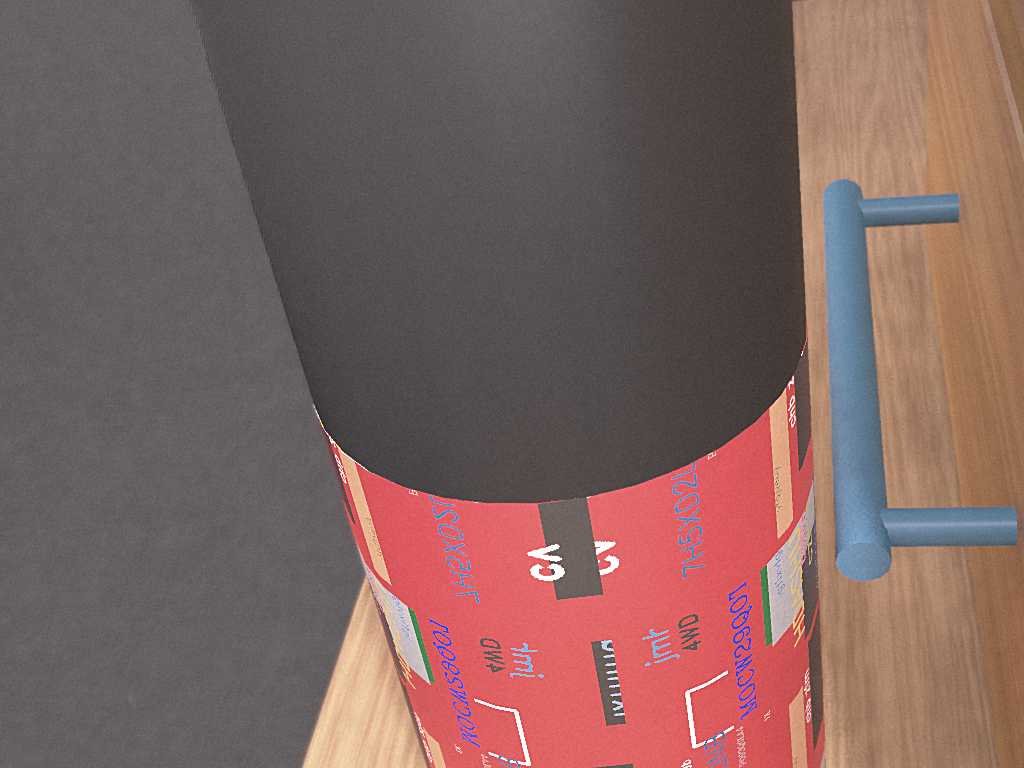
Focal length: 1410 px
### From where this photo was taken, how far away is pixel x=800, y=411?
Estimated at 238 mm.

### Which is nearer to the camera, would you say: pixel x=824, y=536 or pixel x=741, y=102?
Pixel x=741, y=102 is in front.

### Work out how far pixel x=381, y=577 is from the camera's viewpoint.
Close to 251 mm.

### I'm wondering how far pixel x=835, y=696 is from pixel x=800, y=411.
About 158 mm apart.

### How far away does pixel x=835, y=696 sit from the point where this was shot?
Looks like 370 mm.

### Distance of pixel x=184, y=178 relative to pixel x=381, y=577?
I get 2420 mm.

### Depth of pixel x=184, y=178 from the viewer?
It's roughly 2566 mm from the lens.

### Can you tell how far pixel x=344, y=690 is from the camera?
The depth is 400 mm.

